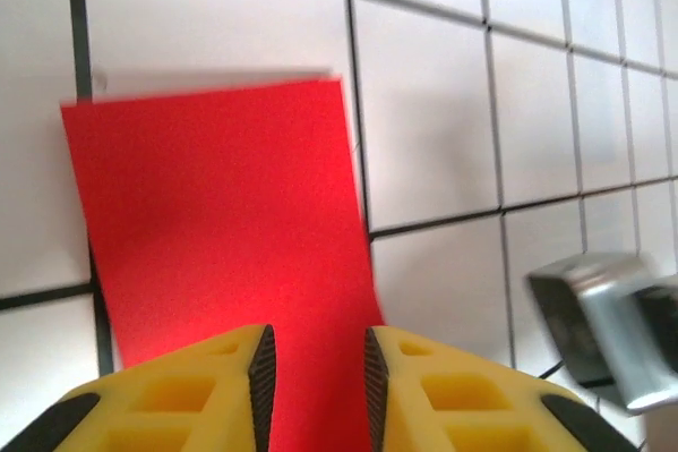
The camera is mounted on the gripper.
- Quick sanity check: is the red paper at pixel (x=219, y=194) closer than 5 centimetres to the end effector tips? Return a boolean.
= false
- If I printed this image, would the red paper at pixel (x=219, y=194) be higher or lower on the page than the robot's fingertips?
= higher
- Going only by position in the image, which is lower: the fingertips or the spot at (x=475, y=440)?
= the spot at (x=475, y=440)
